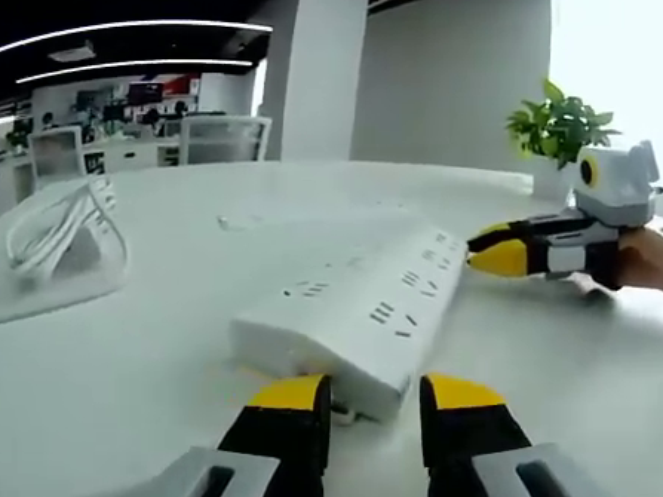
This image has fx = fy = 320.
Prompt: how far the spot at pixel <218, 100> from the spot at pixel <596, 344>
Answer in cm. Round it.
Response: Just about 567 cm.

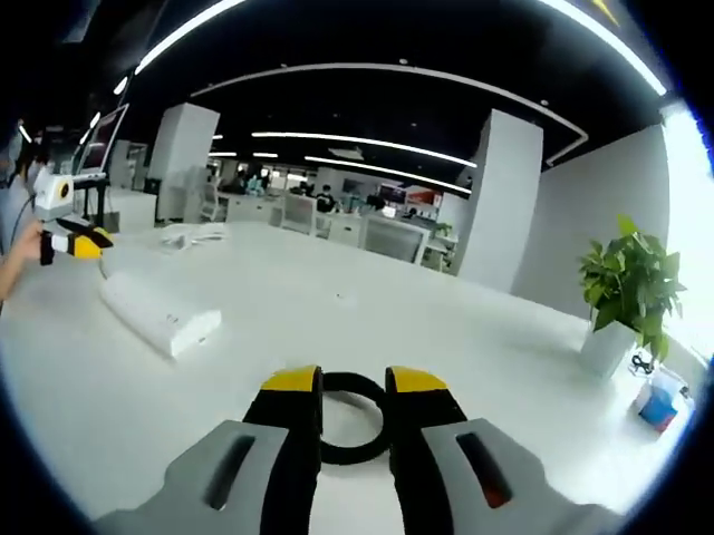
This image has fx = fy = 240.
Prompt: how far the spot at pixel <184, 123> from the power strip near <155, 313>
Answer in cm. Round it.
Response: Just about 516 cm.

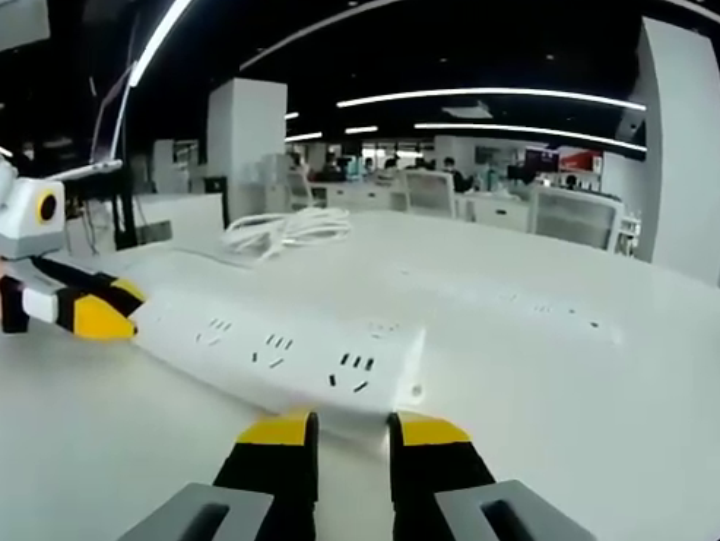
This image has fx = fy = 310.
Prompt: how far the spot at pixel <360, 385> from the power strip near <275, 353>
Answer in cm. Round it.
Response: Just about 6 cm.

